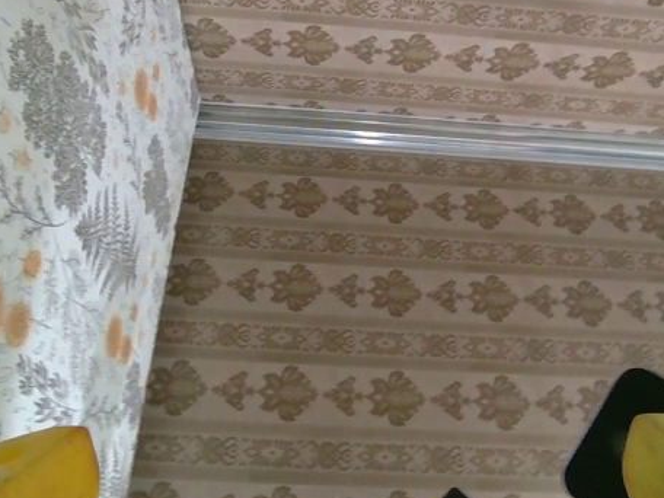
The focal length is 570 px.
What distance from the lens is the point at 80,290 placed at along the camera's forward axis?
445 mm

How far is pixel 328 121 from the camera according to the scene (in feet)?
2.80

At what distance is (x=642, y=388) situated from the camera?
0.473ft

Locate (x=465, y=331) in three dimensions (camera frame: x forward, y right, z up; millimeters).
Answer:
(752, 178, -109)

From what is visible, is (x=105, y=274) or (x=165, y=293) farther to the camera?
(x=165, y=293)

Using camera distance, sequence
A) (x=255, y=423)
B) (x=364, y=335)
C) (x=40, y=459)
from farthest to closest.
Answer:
(x=364, y=335) > (x=255, y=423) > (x=40, y=459)

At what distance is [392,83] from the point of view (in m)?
0.80

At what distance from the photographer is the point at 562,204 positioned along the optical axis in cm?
84.7

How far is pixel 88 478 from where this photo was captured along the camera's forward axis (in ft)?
0.31

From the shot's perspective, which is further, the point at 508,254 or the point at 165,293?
the point at 508,254

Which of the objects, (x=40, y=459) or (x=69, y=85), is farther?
(x=69, y=85)

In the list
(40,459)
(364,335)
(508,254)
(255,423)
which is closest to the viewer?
(40,459)

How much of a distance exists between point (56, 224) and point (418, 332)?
48.3 centimetres

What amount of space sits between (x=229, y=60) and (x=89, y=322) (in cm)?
44.5

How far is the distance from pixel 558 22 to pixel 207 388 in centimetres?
62.5

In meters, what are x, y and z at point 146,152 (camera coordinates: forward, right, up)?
(0.587, -0.191, 0.100)

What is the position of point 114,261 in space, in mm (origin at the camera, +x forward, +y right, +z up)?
(515, -195, -11)

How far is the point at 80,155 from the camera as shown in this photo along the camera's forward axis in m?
0.43

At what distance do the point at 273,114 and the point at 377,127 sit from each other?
15.9cm

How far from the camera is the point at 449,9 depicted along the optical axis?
2.234 feet

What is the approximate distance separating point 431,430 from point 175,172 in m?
0.45

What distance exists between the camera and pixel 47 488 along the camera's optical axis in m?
0.08

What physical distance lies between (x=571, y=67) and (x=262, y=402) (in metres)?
0.60
